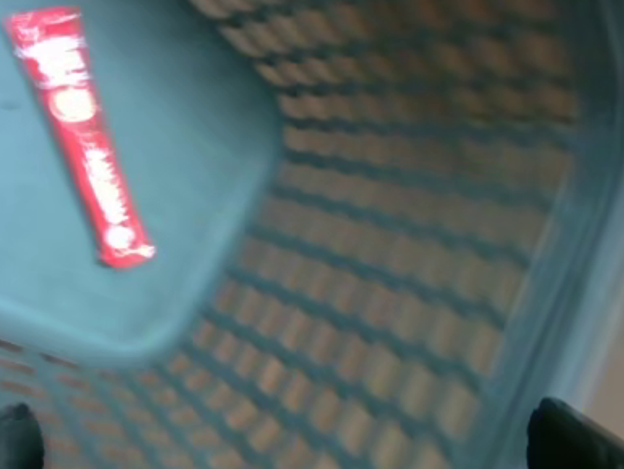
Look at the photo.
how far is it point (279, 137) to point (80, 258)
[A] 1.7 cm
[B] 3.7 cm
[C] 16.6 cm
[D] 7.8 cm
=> [C] 16.6 cm
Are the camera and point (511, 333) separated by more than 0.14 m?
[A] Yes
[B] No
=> [A] Yes
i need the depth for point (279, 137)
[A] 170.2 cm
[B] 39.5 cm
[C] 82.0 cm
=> [B] 39.5 cm
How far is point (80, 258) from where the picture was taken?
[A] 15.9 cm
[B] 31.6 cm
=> [B] 31.6 cm
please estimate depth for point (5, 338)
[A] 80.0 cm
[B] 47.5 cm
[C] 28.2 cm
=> [C] 28.2 cm
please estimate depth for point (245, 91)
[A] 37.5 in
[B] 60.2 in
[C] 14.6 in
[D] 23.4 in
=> [C] 14.6 in
